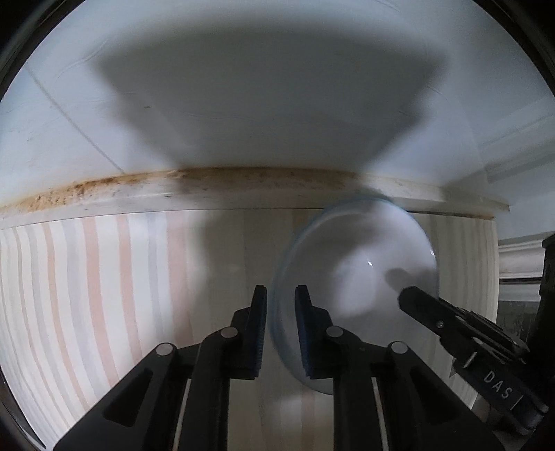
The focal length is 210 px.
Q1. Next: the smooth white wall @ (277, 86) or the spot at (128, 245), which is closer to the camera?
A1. Pretty sure it's the smooth white wall @ (277, 86).

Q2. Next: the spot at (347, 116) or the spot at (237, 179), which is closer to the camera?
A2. Pretty sure it's the spot at (347, 116).

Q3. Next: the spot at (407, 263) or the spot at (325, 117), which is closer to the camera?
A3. Pretty sure it's the spot at (325, 117).

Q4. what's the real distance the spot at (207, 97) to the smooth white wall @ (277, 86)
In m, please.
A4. Close to 0.029 m.

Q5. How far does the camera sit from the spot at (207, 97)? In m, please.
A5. It's roughly 0.070 m from the lens.

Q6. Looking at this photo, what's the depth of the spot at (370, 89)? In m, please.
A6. Approximately 0.065 m.

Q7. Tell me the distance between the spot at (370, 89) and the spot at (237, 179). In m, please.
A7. It's about 0.094 m.

